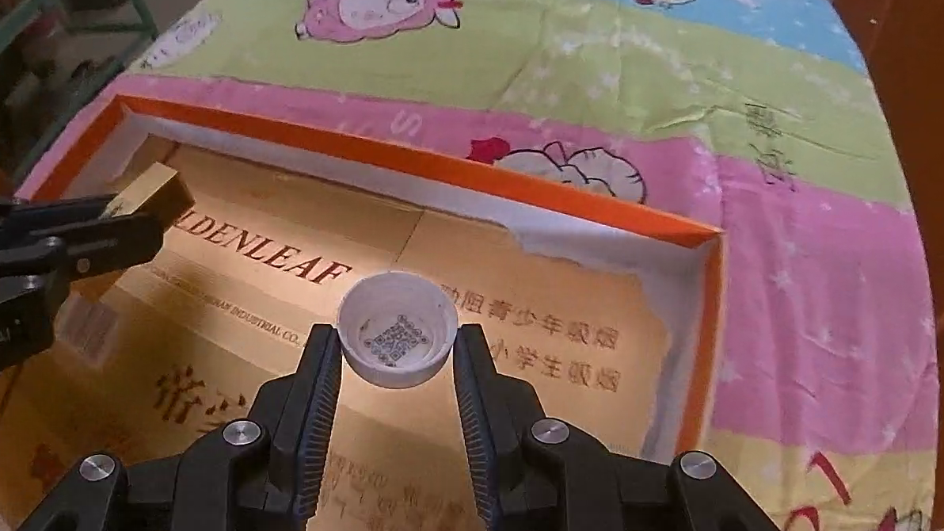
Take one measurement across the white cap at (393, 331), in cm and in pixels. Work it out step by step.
Real size: about 3.0 cm
Edge pixels: (377, 384), (412, 274)
Size in the image = sqrt((412 - 377)^2 + (384 - 274)^2) = 115 px
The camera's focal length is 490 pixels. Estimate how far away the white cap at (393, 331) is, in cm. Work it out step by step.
Distance from the camera = focal length * real size / size in the image = 490 * 3.0 / 115 = 12.8 cm
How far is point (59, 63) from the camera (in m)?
1.548
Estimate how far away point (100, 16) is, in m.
1.921
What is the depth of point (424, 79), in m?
0.255
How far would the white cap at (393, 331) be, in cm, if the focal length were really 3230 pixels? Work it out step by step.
Distance from the camera = focal length * real size / size in the image = 3230 * 3.0 / 115 = 84.3 cm
